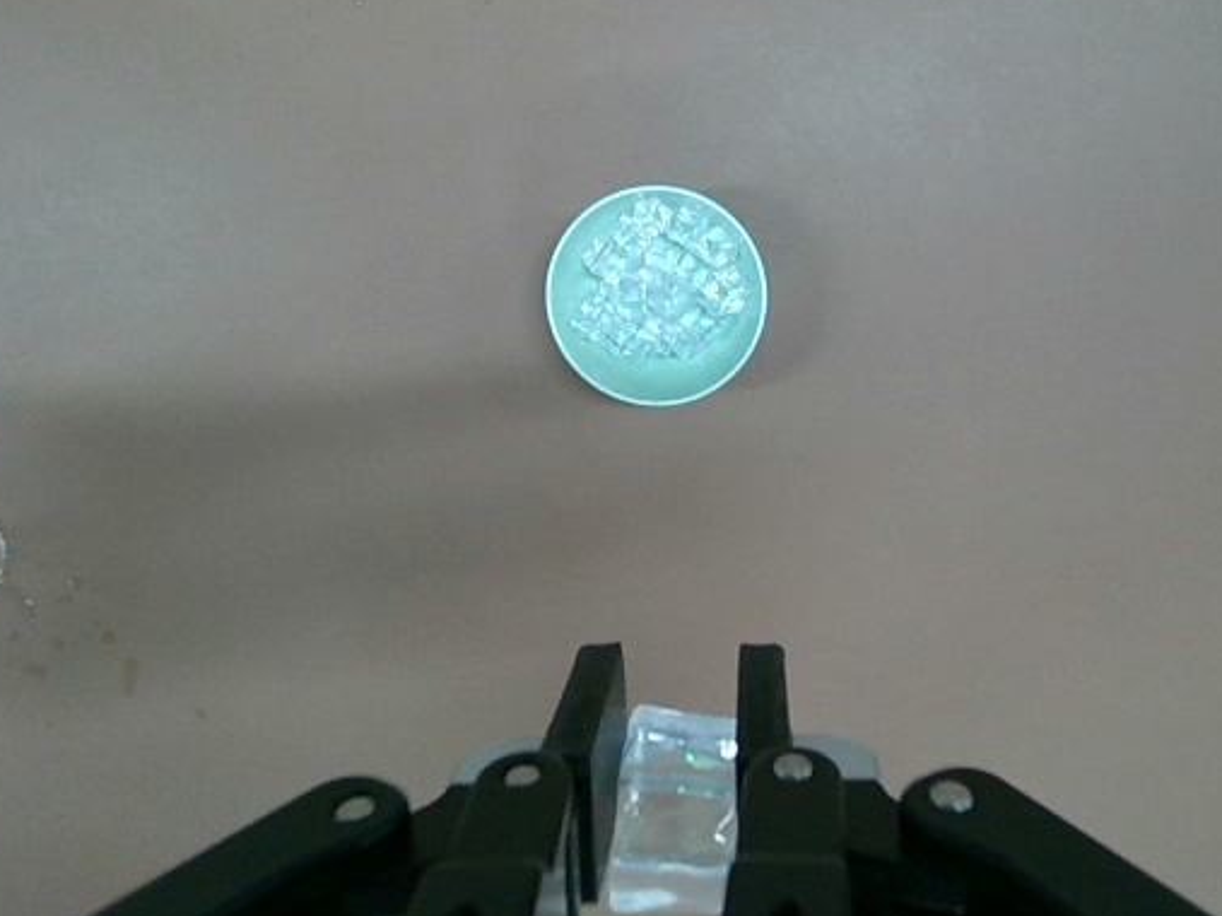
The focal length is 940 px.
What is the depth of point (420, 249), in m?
0.614
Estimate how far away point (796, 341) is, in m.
0.625
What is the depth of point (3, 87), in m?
0.596
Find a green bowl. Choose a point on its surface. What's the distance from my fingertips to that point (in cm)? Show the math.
Where the fingertips would meet: pixel (679, 695), depth ~ 16.4 cm
Green bowl: pixel (635, 382), depth ~ 59.6 cm
Ahead = object depth - fingertip depth = 59.6 - 16.4 = 43.2 cm
Right of the fingertips ~ -5.7 cm
Down from the fingertips ~ -4.3 cm
Distance = sqrt(ahead**2 + right**2 + down**2) = sqrt(43.2**2 + (-5.7)**2 + (-4.3)**2) = 43.8 cm
